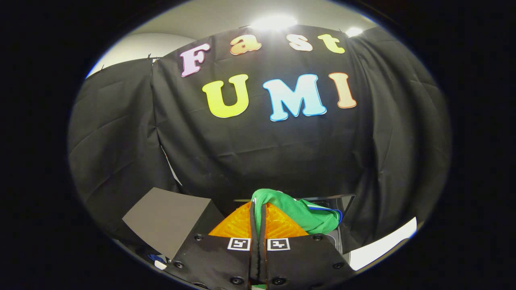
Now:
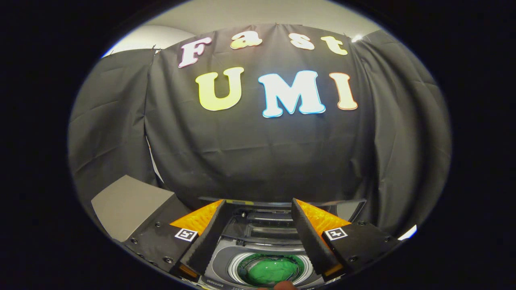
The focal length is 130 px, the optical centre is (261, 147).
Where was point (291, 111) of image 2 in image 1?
[295, 114]
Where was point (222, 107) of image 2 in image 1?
[232, 114]
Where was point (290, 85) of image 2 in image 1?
[293, 90]
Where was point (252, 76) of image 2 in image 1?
[256, 82]
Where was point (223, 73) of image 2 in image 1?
[228, 81]
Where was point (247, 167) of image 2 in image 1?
[260, 166]
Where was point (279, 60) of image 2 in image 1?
[279, 65]
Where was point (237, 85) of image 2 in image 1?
[244, 92]
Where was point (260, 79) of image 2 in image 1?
[264, 85]
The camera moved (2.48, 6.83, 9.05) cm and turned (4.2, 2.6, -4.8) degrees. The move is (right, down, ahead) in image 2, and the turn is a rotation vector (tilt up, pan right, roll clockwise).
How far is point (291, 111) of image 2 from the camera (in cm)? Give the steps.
Same point in image 1: (295, 114)
Lens distortion: too large to triangulate
Estimated depth ~ 66.8 cm
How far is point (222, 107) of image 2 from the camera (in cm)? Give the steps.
Same point in image 1: (232, 114)
Lens distortion: too large to triangulate
Estimated depth ~ 70.6 cm
